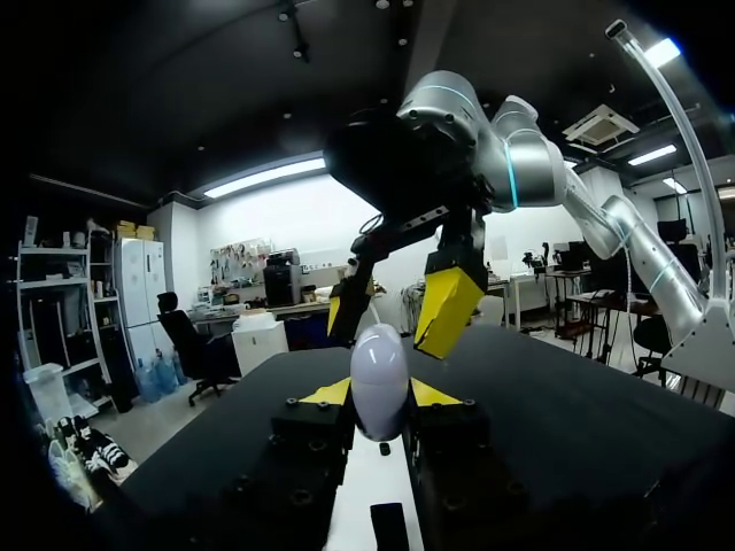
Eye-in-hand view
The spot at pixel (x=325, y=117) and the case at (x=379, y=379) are 133.4 inches apart.
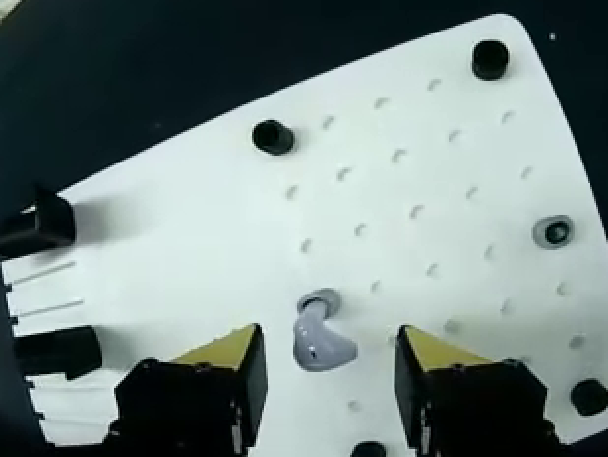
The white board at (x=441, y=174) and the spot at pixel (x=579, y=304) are 2.6 inches apart.
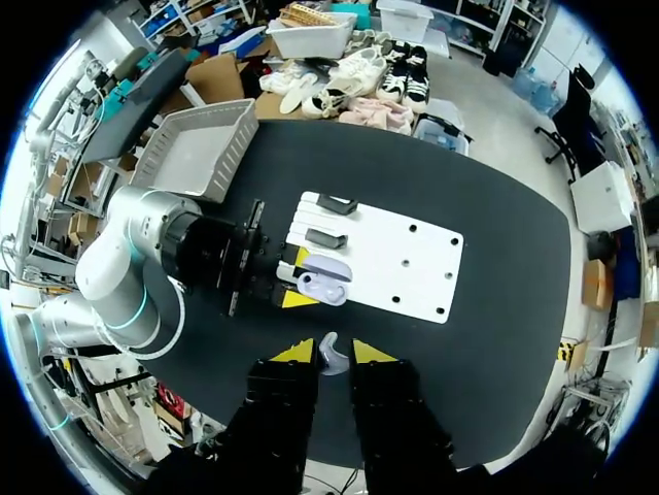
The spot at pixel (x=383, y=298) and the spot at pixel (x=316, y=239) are 5.5 inches apart.
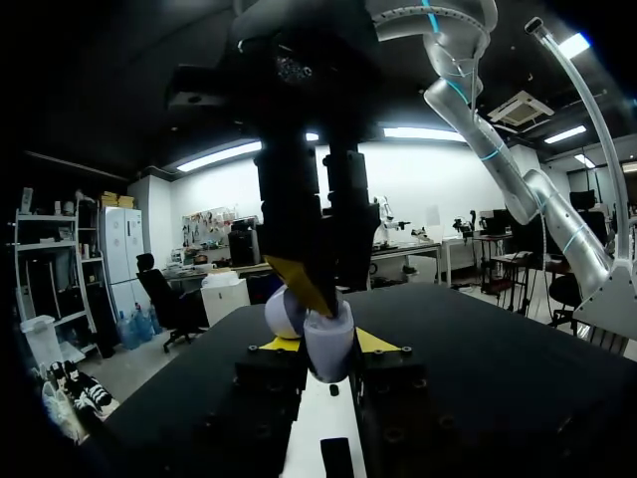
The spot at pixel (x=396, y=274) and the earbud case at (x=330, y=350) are 125.9 inches apart.
